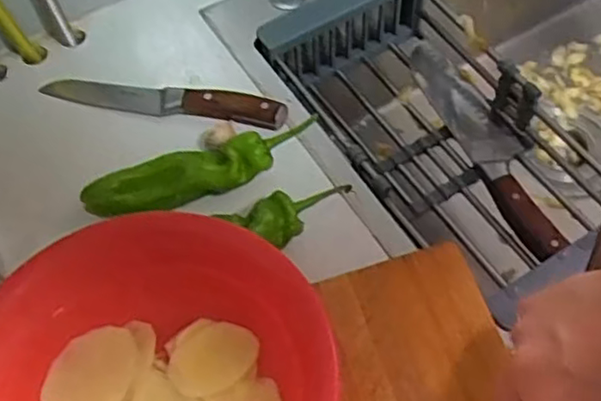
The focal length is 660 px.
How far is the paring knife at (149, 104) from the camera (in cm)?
59.0
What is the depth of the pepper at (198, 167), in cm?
53.6
